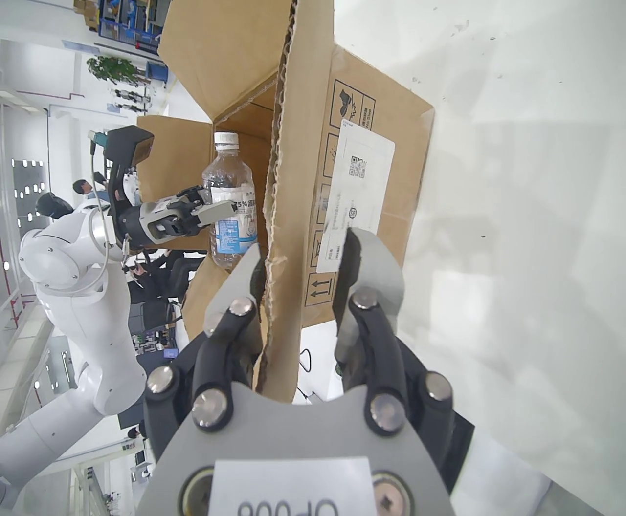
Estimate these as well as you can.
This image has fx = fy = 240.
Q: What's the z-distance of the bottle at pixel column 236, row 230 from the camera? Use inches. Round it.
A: 12 in
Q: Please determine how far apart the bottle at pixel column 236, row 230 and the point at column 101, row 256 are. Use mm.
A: 176 mm
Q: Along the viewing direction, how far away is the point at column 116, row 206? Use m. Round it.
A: 0.29 m
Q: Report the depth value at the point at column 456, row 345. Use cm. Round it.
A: 24 cm
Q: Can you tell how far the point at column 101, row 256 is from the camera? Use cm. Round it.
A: 29 cm
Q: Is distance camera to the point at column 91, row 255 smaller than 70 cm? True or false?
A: true
